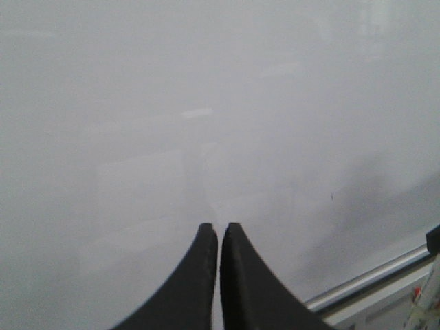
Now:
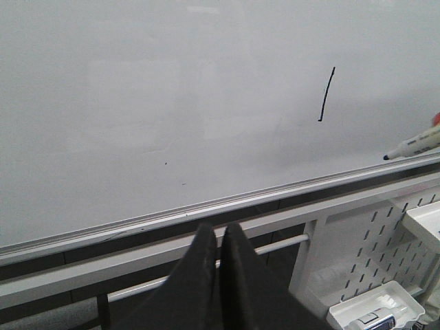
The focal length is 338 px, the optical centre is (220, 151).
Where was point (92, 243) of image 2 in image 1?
out of view
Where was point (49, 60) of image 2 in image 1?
[26, 252]
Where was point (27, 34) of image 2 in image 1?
[0, 234]
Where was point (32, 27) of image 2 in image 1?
[5, 225]
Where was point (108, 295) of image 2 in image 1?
out of view
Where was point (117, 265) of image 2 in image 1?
out of view
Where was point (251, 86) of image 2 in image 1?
[249, 214]
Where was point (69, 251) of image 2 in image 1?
out of view
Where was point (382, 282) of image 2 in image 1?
out of view
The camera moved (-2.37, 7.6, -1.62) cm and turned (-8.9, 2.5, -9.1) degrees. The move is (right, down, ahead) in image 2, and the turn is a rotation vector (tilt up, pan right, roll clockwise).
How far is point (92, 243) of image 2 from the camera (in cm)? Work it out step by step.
In image 1: out of view, so can't triangulate
Depth by eye ≈ 34.0 cm
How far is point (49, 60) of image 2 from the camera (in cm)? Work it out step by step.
In image 1: (26, 252)
Lens distortion: small
With the camera's turn undone = (26, 252) rotated by (8.9, -2.5, 9.1) degrees = (2, 166)
Parallax in y = 166 - 60 = 106 px
Pixels from centre = 166 - 151 = 15 px
Depth = (focal length * move down - pixels from centre * move ahead) / parallax = (338 * 7.6 - 15 * (-1.62)) / 106 = (2568.8 - (-24.3)) / 106 = 2593.1 / 106 = 24.5 cm
